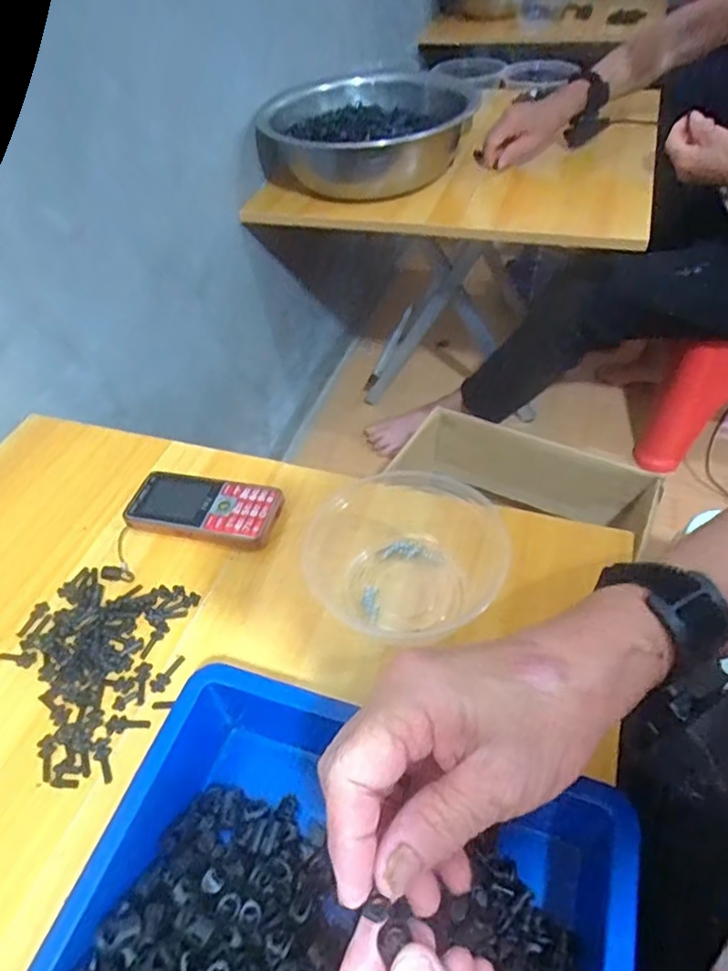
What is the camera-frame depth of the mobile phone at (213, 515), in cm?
51.4
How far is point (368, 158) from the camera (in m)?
0.886
